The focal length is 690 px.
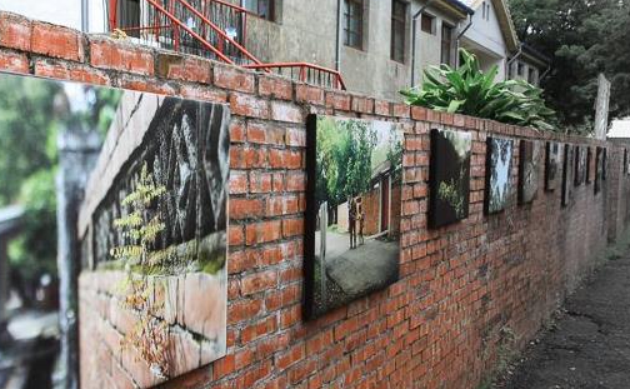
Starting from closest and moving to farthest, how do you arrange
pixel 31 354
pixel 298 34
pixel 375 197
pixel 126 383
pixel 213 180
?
pixel 31 354 → pixel 126 383 → pixel 213 180 → pixel 375 197 → pixel 298 34

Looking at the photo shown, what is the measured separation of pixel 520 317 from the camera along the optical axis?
248 inches

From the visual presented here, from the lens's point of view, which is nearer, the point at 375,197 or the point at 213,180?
the point at 213,180

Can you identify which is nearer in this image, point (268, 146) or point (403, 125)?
point (268, 146)

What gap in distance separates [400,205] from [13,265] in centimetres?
237

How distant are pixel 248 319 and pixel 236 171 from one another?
0.51m

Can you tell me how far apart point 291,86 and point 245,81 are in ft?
1.03

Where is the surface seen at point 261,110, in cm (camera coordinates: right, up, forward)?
(-18, 29, 237)

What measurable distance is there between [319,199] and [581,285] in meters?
8.07

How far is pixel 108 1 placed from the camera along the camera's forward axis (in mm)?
8875

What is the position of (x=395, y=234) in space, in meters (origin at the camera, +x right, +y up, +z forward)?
(0.40, -0.20, 3.45)

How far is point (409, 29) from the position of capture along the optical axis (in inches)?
749

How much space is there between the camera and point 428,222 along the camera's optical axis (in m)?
3.94

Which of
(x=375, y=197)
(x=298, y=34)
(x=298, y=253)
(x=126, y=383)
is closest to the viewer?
(x=126, y=383)

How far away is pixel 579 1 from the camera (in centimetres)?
3240

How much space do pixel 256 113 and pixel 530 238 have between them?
482 cm

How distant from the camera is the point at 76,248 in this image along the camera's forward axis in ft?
5.03

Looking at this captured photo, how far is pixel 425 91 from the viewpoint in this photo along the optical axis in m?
6.20

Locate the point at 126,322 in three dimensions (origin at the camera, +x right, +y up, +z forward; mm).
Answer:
(-479, -325, 1733)

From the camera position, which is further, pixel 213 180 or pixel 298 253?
pixel 298 253

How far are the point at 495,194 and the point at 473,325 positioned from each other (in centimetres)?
99

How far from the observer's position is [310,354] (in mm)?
2766

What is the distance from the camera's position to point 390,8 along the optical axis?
1777 cm
